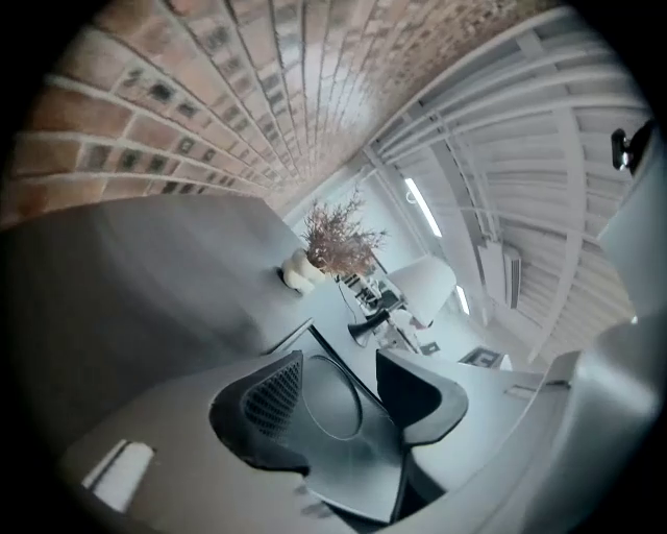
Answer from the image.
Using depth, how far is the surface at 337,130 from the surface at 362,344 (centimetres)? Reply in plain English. A string stretched from the surface at 337,130 to the surface at 362,344 would measure 123.0 cm.
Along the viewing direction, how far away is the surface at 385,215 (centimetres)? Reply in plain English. Looking through the camera, the surface at 385,215 is about 337.8 cm away.
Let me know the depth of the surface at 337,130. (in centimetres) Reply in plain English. The surface at 337,130 appears at a camera distance of 85.4 cm.
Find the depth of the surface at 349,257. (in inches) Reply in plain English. The camera is separated from the surface at 349,257 by 13.5 in.
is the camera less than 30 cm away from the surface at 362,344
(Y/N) N
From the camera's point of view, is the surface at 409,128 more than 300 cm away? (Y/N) N
